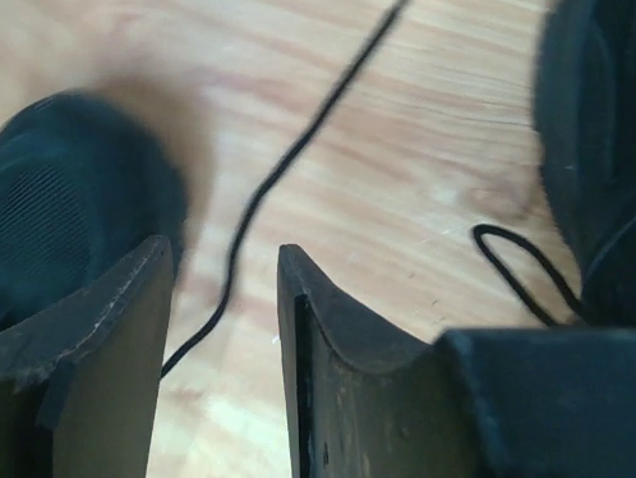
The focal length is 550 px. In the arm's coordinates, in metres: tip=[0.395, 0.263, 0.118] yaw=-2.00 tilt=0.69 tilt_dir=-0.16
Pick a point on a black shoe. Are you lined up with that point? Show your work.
Black shoe: pixel (74, 192)
Spot straight below the gripper: (280, 175)
Error right in the picture: about -0.066 m
Error up in the picture: about 0.004 m
Picture right, in the arm's axes = (cos(yaw), sin(yaw)) = (cos(-2.00), sin(-2.00)) = (-0.416, -0.909)
Picture up, in the arm's axes = (-sin(yaw), cos(yaw)) = (0.909, -0.416)
Move = error right * picture right + error up * picture up = -0.066 * (-0.416, -0.909) + 0.004 * (0.909, -0.416) = (0.031, 0.058) m
Goal = tip + move = (0.395, 0.263) + (0.031, 0.058) = (0.426, 0.321) m
Length of the move = sqrt(0.031^2 + 0.058^2) = 0.066 m
Lined up (within 0.02 m)? 0.066 >= 0.02, so no
